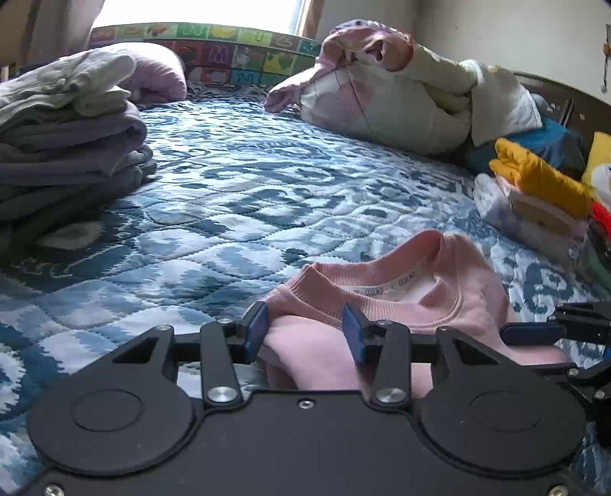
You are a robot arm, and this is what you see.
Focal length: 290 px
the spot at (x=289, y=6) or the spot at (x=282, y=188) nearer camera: the spot at (x=282, y=188)
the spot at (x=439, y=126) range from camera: 29 inches
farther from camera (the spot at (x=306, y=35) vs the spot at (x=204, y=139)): the spot at (x=306, y=35)
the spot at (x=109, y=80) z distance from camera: 7 inches
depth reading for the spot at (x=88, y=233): 7 inches
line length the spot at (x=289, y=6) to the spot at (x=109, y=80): 65 inches
